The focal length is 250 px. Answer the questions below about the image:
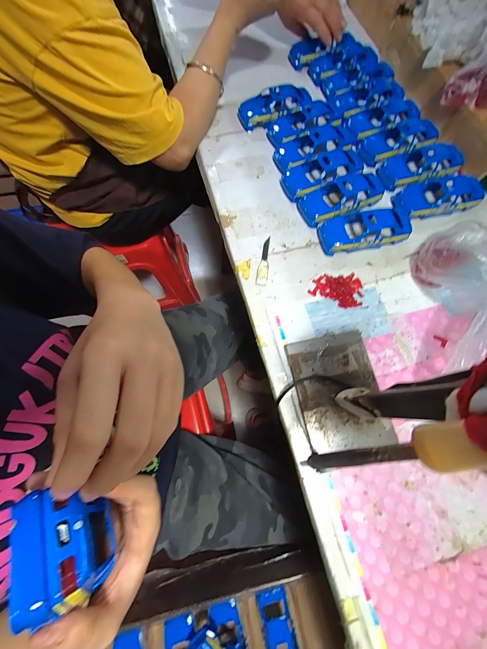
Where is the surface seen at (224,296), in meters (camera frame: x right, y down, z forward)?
(-0.045, -0.066, 0.588)

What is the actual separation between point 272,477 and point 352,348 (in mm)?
348

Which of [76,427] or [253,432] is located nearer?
[76,427]

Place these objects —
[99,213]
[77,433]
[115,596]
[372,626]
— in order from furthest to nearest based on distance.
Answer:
[99,213]
[372,626]
[115,596]
[77,433]

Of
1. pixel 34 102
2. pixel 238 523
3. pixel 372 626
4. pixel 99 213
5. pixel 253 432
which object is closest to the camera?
pixel 372 626

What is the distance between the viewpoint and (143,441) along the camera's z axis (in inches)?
4.41

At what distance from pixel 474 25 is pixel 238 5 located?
348 mm

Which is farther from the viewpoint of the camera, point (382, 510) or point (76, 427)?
point (382, 510)

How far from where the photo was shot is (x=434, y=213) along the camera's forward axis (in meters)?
0.38

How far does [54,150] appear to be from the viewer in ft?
1.32

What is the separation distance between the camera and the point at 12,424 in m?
0.18

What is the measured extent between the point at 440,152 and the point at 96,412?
56.1cm

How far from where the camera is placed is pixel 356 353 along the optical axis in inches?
12.42

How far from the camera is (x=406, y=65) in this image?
1.497 feet

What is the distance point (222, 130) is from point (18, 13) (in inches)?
10.65

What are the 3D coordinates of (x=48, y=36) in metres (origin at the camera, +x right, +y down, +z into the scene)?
(-0.208, -0.307, 0.267)

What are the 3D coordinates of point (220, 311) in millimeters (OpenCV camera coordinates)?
(-52, -28, 560)

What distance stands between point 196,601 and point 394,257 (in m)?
0.62

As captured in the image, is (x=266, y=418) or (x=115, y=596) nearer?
(x=115, y=596)

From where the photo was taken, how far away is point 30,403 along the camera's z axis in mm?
185

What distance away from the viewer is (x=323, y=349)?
317 mm

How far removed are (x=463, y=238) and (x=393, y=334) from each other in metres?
0.14

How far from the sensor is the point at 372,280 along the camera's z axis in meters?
0.36
